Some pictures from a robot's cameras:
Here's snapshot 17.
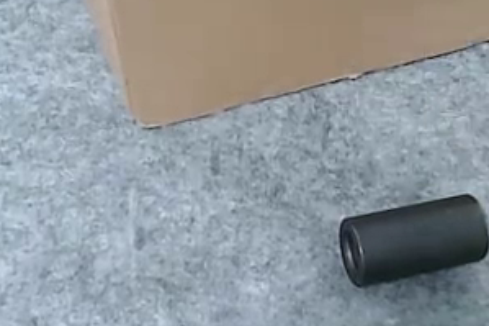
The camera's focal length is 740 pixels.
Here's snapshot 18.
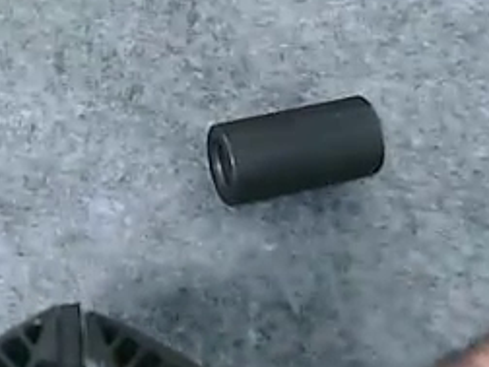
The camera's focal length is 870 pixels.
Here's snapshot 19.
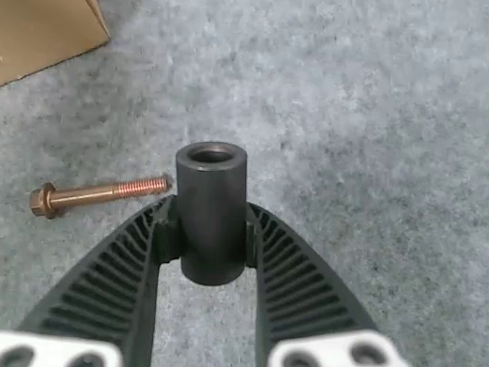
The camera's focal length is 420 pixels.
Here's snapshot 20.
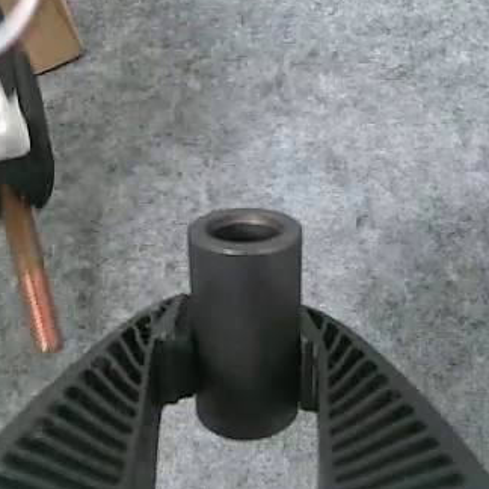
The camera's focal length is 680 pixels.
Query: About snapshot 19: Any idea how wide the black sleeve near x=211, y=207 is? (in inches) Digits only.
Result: 0.8
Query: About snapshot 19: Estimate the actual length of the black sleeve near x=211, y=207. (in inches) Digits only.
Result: 1.7
